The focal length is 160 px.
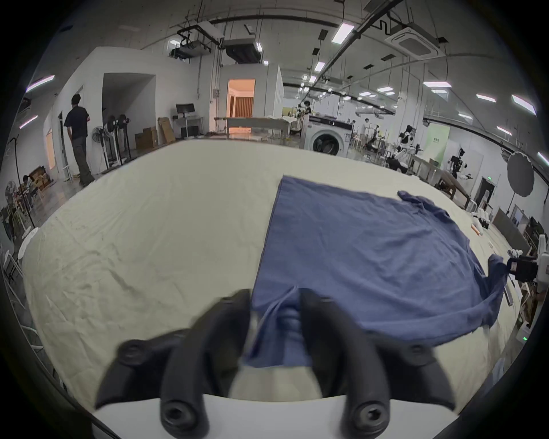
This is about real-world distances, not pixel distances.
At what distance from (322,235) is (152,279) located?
260 mm

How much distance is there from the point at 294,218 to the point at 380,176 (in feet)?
2.13

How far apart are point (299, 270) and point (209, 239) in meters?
0.14

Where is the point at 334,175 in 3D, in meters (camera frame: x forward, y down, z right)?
(0.542, -0.158, 0.213)

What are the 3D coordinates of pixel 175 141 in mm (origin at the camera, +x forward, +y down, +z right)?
(4244, -2541, -3230)

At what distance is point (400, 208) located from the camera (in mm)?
392

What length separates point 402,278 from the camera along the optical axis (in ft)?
0.64

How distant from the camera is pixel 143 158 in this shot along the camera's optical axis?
56.2 cm

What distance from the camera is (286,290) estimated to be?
0.18 meters

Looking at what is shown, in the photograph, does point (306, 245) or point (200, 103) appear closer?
point (306, 245)

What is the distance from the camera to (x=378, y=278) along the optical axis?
0.647 ft

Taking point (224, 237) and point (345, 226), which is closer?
point (224, 237)

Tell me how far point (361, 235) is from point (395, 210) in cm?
21.4

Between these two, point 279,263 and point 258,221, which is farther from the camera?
point 258,221

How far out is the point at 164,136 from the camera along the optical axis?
152.30 inches

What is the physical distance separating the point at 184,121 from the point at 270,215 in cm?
626.2

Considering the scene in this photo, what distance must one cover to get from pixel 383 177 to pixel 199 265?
0.84 m

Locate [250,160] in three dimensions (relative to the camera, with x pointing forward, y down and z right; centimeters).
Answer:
(58.6, -22.7, -9.3)

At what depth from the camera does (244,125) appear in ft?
5.75

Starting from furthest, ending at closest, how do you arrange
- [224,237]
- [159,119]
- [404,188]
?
[159,119]
[404,188]
[224,237]

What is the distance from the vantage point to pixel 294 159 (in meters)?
0.67

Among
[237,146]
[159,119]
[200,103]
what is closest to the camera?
[237,146]

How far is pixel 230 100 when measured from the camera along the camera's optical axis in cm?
549.6
